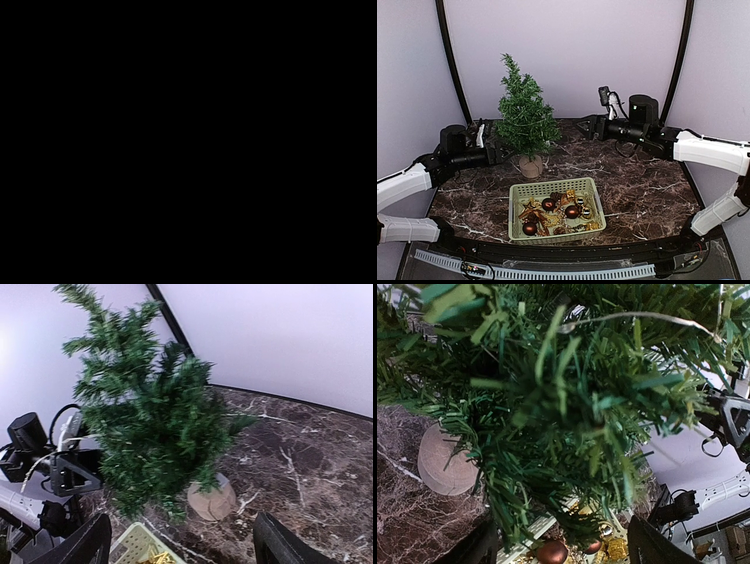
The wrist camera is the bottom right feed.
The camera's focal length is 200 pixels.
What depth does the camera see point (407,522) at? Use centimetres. 18.1 centimetres
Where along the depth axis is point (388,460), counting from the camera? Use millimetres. 199 millimetres
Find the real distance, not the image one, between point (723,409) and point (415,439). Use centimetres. 41.0 centimetres
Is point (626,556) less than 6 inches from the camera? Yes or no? no
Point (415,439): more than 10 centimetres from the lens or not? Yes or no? yes
